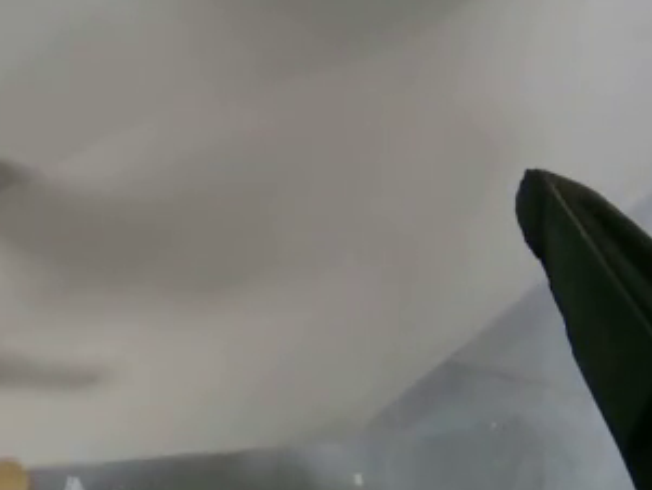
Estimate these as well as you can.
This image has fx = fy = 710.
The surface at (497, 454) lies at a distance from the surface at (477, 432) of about 0.023 m.
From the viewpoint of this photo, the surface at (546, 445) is 0.644 m away.
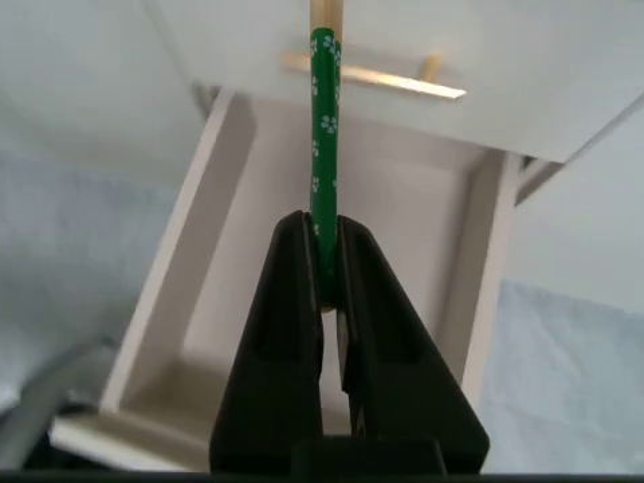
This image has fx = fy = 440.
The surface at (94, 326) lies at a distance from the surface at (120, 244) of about 0.191 m.
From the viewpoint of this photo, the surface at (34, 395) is 0.692 m away.
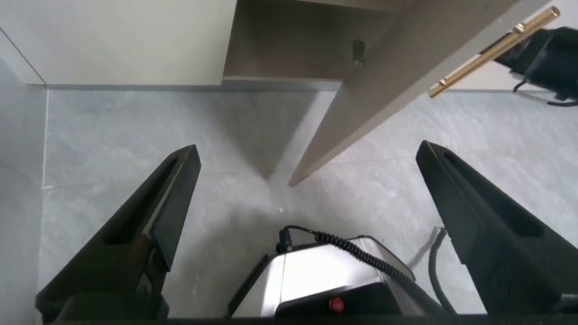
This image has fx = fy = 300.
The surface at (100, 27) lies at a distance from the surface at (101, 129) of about 0.308 m.
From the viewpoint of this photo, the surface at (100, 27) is 0.529 m away.
